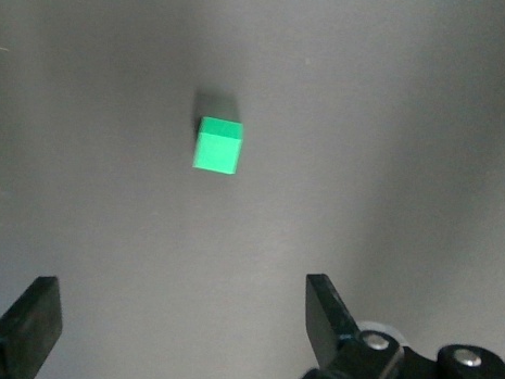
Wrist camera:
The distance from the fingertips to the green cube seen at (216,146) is 21.3cm.
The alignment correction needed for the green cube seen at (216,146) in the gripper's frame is 1.5cm right and 4.2cm up.
